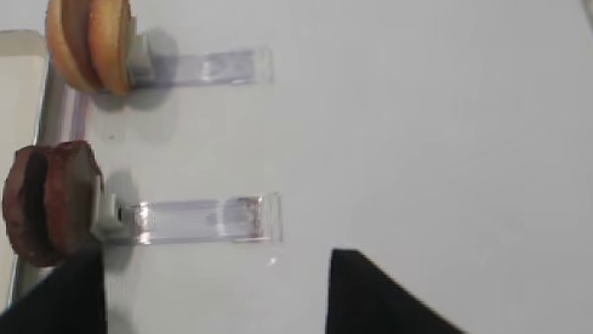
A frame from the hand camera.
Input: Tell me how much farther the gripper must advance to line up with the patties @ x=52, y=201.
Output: Approx. 25.3 cm.
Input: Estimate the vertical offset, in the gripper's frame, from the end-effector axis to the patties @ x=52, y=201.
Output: Down: 9.8 cm.
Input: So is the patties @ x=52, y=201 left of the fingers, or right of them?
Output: Left.
